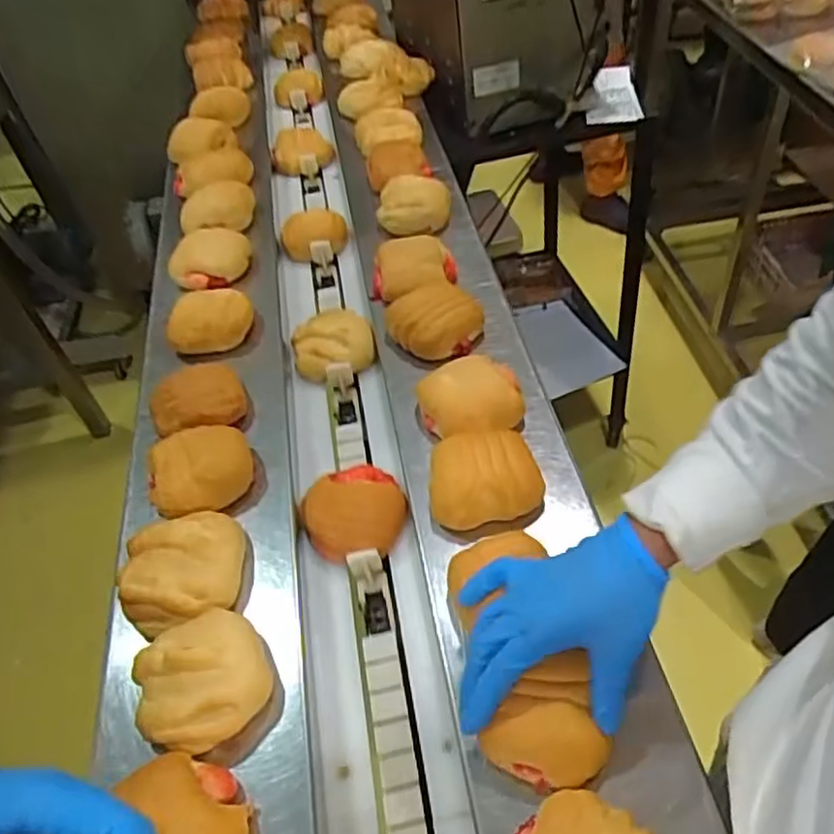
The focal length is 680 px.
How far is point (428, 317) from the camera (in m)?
0.714
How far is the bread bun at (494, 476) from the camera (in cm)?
58.9
